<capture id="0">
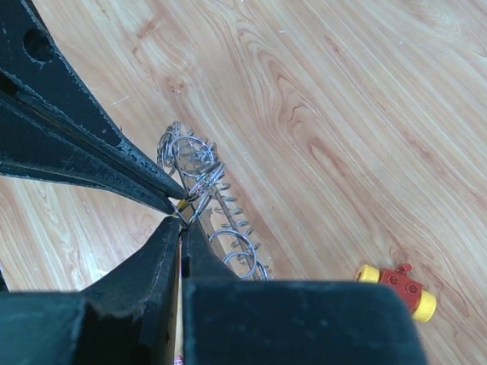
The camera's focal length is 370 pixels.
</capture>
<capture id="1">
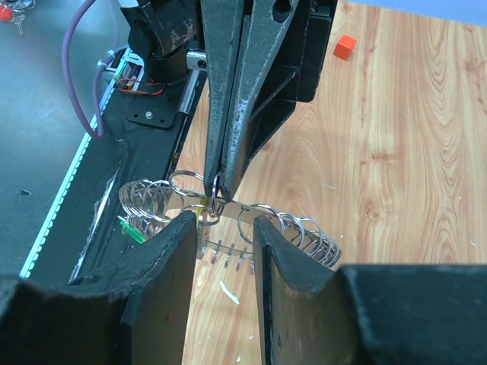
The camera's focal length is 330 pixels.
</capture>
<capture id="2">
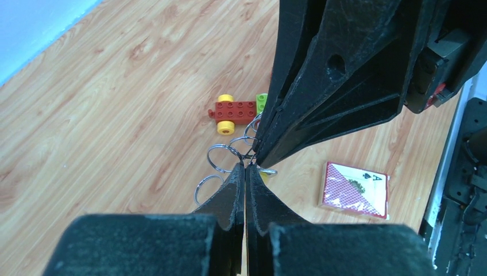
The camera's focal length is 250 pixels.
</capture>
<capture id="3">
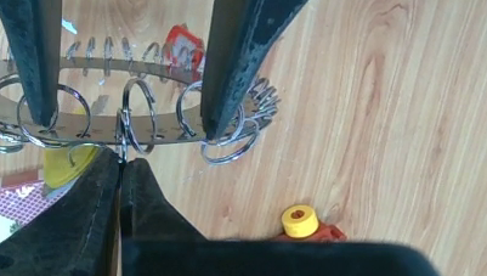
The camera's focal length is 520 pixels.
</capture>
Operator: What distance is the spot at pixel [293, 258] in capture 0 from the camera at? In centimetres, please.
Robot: Roughly 36 centimetres.
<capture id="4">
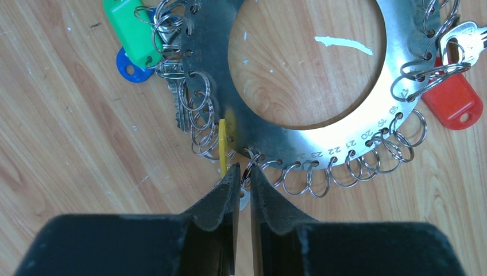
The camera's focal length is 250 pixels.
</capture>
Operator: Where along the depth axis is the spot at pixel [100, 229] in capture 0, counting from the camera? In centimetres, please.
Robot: The depth is 38 centimetres.
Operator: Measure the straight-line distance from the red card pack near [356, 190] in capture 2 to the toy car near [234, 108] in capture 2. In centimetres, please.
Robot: 22 centimetres
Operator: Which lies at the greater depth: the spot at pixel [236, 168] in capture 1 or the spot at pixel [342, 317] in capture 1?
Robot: The spot at pixel [236, 168] in capture 1, I'd say.
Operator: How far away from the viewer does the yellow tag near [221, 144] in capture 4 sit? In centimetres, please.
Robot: Roughly 15 centimetres from the viewpoint.
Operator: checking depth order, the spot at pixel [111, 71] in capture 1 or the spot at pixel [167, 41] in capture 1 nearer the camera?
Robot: The spot at pixel [167, 41] in capture 1 is nearer.
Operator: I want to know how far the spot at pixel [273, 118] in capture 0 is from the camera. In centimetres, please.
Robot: I'd estimate 40 centimetres.
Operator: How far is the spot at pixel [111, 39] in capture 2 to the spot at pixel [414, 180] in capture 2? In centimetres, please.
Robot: About 59 centimetres apart.
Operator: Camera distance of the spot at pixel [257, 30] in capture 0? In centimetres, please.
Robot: Somewhere near 43 centimetres.
